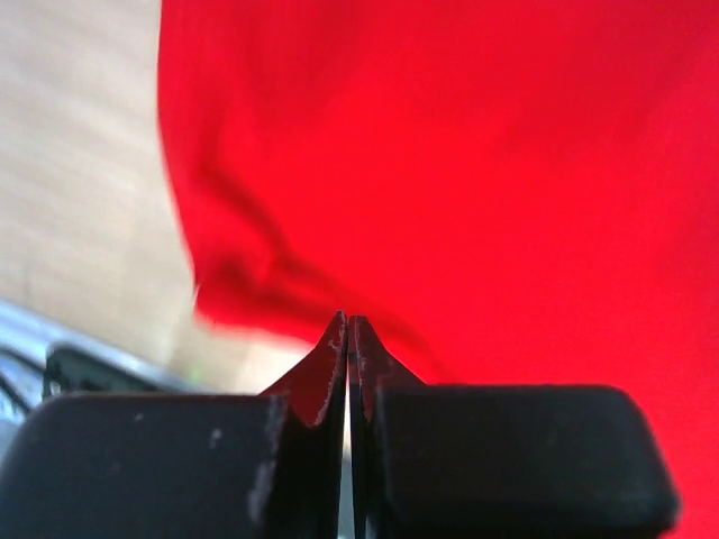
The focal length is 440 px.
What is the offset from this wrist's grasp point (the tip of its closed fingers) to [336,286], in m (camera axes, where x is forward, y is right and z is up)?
(0.117, -0.011, 0.009)

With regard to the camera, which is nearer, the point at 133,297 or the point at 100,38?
the point at 100,38

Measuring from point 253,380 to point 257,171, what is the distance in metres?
0.15

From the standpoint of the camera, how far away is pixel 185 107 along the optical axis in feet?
0.75

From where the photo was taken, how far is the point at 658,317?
0.25 metres

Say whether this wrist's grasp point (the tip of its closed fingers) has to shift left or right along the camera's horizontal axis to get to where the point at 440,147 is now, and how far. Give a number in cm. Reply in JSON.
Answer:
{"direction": "right", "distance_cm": 4.4}

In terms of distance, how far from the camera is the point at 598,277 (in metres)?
0.24

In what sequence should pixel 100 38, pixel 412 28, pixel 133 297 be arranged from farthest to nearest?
pixel 133 297
pixel 100 38
pixel 412 28

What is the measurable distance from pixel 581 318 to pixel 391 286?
0.11 meters

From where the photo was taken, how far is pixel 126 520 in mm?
28

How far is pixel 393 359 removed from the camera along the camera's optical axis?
0.343ft

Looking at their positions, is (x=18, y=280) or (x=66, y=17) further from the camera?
(x=18, y=280)

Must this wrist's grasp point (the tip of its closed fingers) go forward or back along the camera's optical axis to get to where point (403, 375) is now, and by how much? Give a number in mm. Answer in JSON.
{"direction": "back", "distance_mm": 55}

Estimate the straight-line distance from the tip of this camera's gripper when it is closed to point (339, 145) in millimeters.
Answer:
114

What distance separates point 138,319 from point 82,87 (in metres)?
0.15

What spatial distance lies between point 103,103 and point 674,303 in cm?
33.0

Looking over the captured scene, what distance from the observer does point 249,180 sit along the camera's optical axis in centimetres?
24.2

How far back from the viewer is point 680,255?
22.8cm

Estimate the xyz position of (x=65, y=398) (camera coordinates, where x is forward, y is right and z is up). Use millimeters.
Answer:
(34, -23, -10)

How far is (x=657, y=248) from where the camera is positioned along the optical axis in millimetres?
228

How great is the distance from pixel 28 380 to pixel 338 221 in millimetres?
295

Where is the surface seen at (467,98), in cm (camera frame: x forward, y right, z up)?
(20.8, 5.1, 8.2)

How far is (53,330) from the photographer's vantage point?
1.048 feet

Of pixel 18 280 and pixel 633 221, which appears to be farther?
pixel 18 280

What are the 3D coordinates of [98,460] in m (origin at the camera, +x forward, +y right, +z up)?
(0.031, -0.019, -0.013)

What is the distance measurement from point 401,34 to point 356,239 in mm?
106

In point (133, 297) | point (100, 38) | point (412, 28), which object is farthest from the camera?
point (133, 297)
